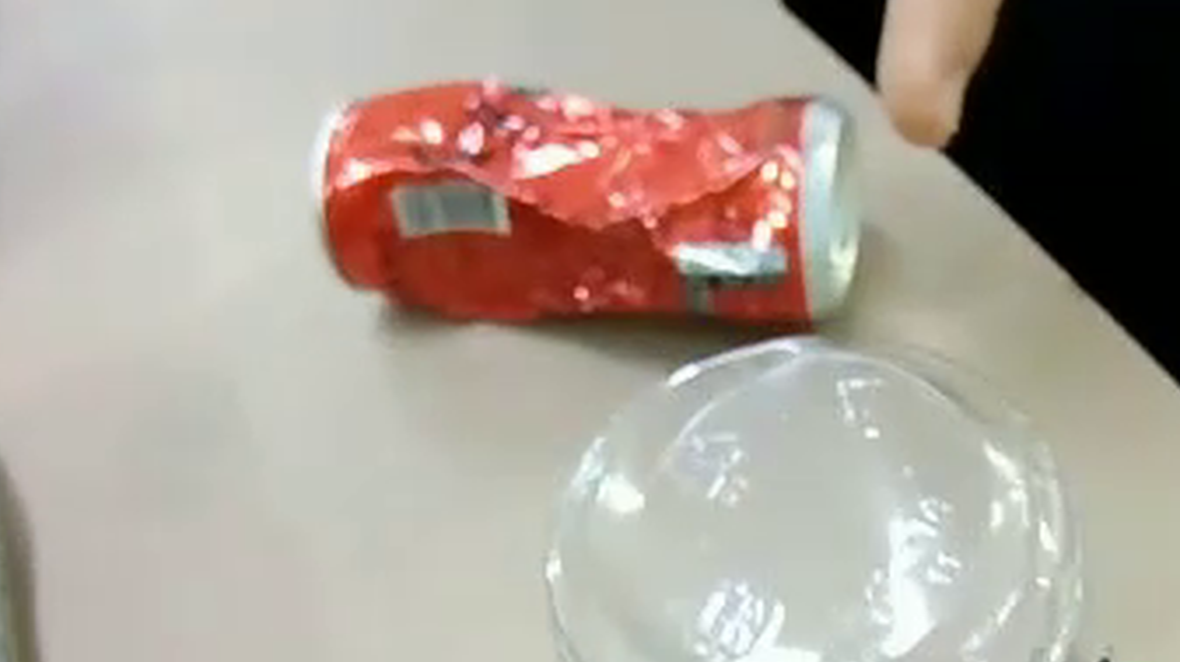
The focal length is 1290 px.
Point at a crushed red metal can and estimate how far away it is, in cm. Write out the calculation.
Location: (579, 204)
Opposite edges: (318, 196), (861, 217)
Apparent size = √((861 - 318)² + (217 - 196)²) = 543 px
Real size ≈ 12.7 cm
Depth = focal length · real size / apparent size = 1290 · 12.7 / 543 = 30.2 cm
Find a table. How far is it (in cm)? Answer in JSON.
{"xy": [351, 492], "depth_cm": 28.9}
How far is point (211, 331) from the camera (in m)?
0.339
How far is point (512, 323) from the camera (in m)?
0.318
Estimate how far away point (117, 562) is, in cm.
28.8
